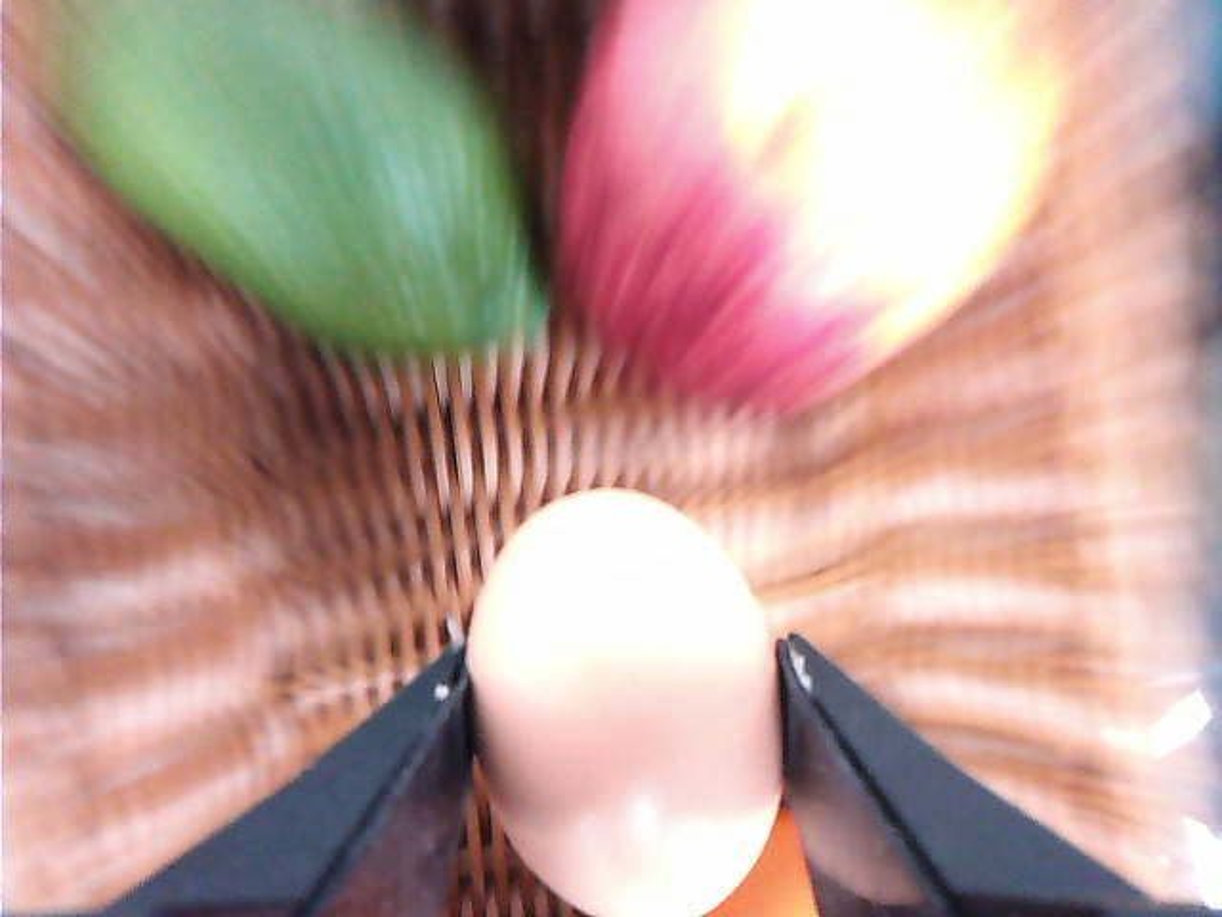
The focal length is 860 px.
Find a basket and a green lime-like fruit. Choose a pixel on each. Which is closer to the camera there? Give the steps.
Basket: pixel (256, 524), depth ≈ 17.5 cm
Green lime-like fruit: pixel (316, 148), depth ≈ 12.7 cm
Depths: 12.7 < 17.5
Closer to the camera: green lime-like fruit
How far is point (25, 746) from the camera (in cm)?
12.5
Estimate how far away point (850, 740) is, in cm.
9.5
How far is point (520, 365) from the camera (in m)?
0.185
